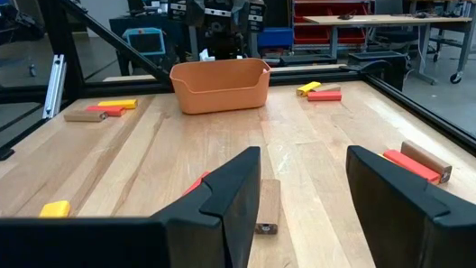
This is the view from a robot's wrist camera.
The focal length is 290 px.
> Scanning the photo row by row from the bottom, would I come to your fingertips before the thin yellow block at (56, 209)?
no
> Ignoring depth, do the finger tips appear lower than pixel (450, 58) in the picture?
yes
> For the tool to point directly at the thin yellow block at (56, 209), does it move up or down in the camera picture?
down
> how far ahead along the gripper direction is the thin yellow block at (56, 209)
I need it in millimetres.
161
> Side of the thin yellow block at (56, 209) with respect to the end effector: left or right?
left
